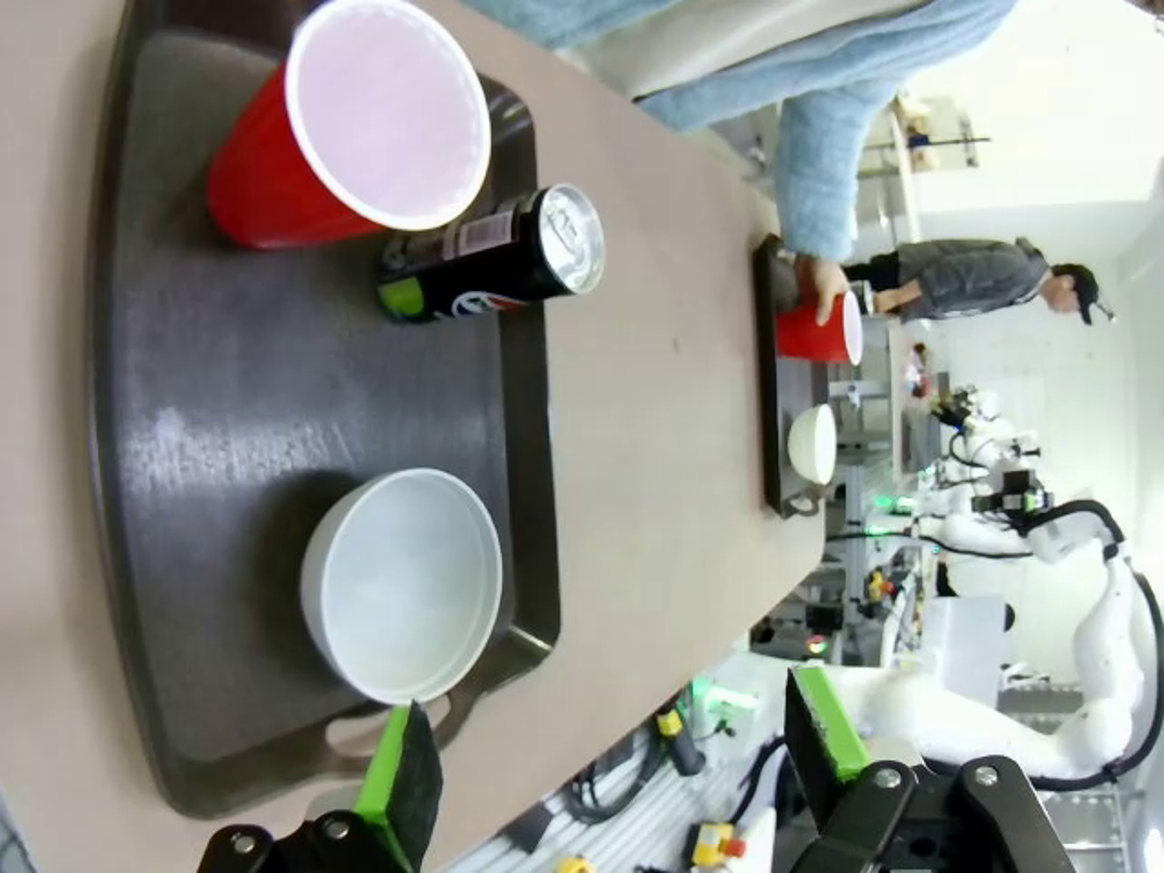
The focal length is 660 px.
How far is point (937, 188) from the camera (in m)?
3.692
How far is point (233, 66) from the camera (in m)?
0.259
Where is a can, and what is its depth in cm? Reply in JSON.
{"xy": [535, 250], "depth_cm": 29.2}
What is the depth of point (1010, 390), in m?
3.818
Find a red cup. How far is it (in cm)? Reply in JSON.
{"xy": [833, 344], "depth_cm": 88.7}
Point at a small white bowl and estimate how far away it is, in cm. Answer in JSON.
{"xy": [402, 564], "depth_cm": 34.5}
